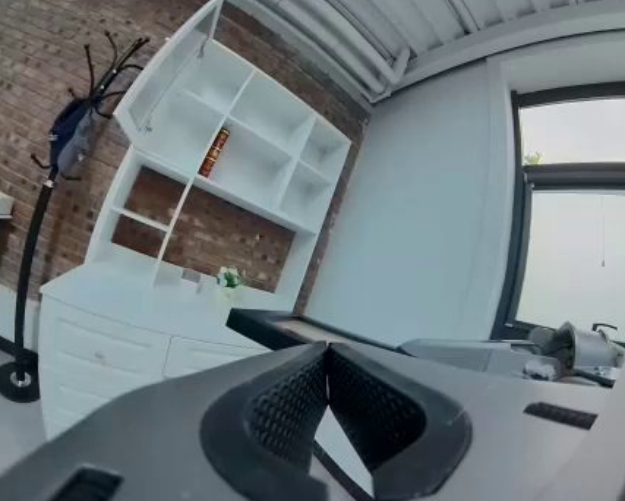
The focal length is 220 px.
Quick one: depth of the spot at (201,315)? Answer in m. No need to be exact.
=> roughly 0.8 m
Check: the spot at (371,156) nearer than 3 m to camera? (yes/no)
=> yes
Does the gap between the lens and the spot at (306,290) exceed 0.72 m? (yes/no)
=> yes
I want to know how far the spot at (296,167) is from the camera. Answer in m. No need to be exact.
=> roughly 1.3 m
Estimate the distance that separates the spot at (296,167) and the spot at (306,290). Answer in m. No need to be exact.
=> roughly 0.9 m
